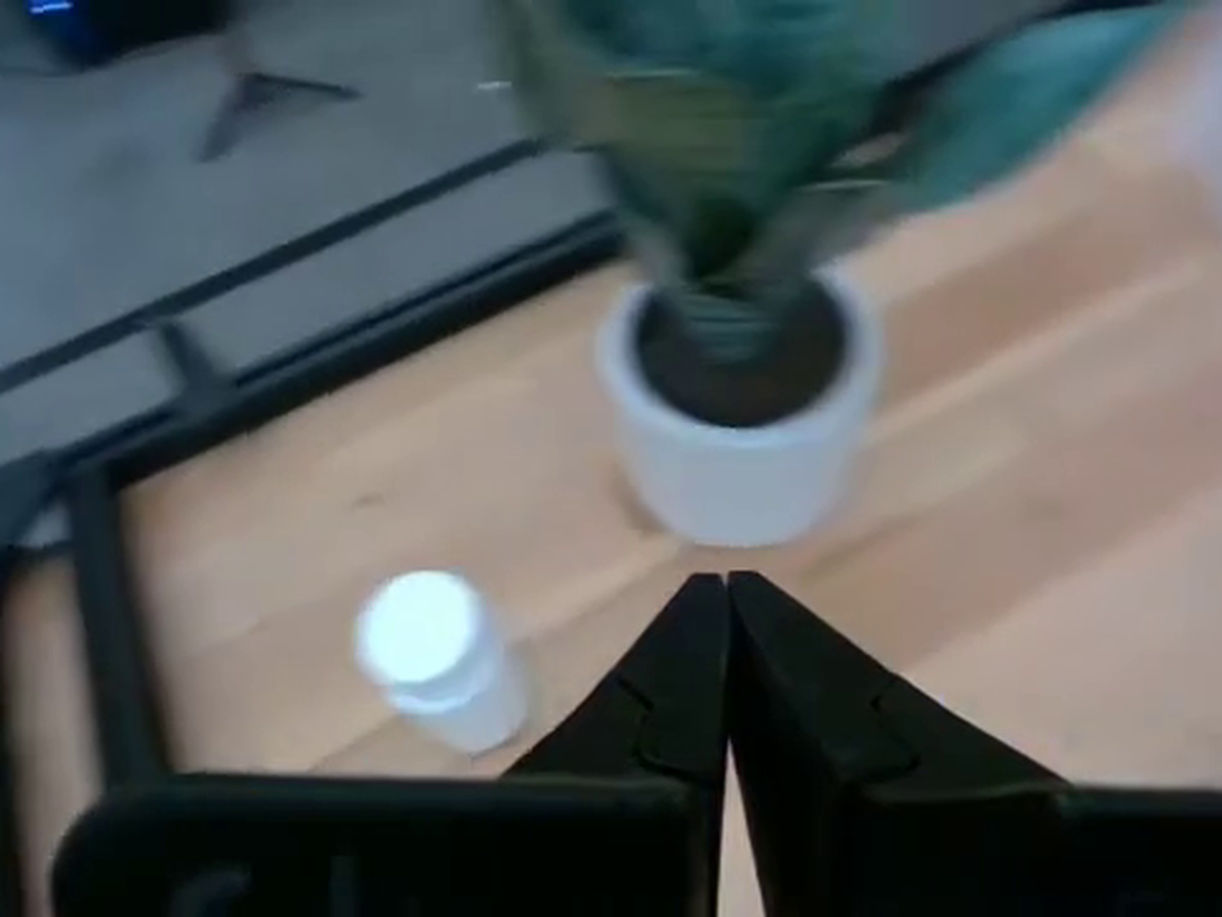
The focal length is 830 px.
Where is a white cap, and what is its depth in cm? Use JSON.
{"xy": [428, 645], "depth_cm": 23.5}
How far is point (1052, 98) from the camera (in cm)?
18.5
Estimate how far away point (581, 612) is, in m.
0.326
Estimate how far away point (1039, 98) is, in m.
0.187
